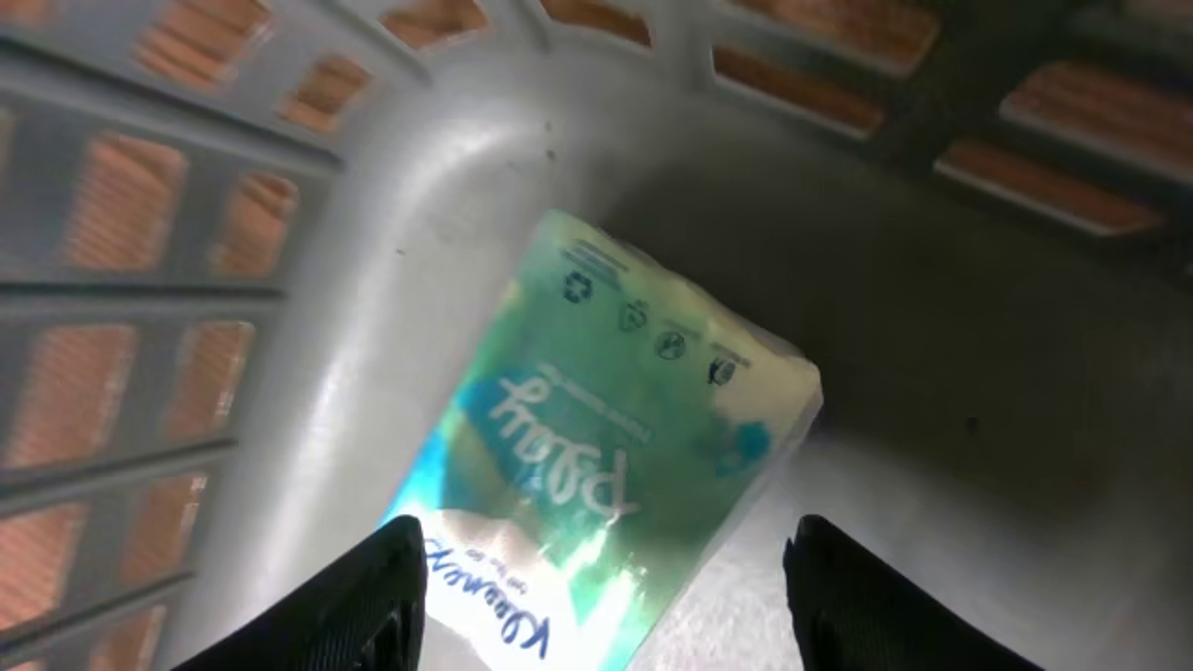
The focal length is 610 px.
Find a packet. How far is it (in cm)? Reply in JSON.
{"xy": [630, 407], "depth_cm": 9.2}
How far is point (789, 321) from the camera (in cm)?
11.4
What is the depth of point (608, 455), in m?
0.093
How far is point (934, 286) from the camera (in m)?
0.107
